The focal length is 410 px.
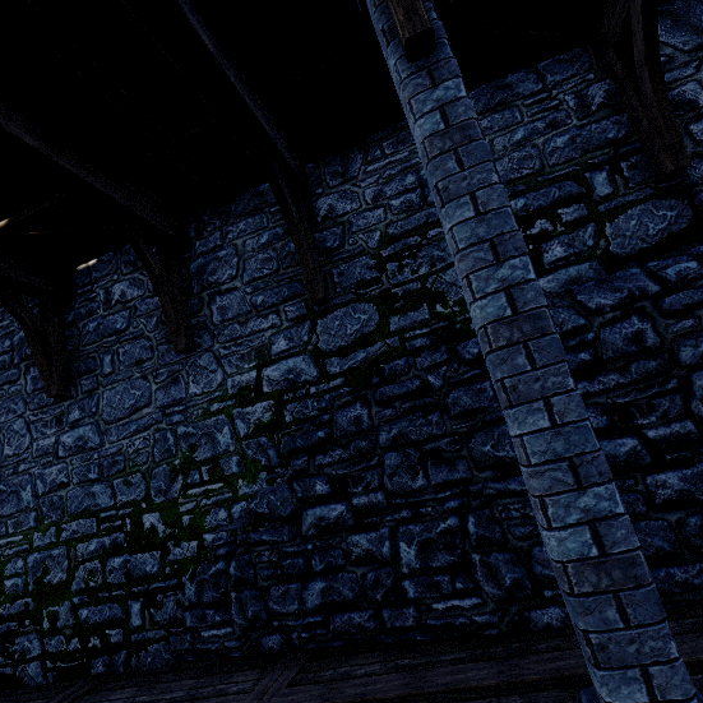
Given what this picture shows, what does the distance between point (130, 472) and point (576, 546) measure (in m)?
5.77

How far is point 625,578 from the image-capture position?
1.79 m

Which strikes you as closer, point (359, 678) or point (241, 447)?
point (359, 678)

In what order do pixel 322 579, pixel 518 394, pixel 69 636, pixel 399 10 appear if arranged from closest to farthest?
pixel 518 394
pixel 399 10
pixel 322 579
pixel 69 636

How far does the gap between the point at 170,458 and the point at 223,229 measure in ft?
11.0

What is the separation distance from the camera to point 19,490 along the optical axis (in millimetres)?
6300

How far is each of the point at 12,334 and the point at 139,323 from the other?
2.62m

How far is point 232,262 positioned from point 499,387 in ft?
15.5

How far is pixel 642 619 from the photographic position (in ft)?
5.73

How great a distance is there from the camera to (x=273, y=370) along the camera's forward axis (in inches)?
213

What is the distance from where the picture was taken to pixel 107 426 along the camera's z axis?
6.03 meters

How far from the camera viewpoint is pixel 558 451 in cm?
198

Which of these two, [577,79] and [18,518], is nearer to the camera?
[577,79]

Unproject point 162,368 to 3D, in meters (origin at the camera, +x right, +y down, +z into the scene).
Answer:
(-2.72, 0.25, 5.94)

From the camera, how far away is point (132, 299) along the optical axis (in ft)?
20.8

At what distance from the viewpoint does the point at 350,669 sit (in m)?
3.78

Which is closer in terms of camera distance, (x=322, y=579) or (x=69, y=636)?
(x=322, y=579)

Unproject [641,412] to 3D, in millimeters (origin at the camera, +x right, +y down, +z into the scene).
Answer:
(2713, 577, 3751)

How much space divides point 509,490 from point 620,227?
3123 millimetres

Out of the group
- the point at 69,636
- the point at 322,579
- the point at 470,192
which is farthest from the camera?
the point at 69,636

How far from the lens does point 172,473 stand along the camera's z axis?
18.3 feet

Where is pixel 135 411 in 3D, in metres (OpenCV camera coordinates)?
(-3.12, 0.88, 5.94)

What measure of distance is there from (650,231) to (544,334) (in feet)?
11.2
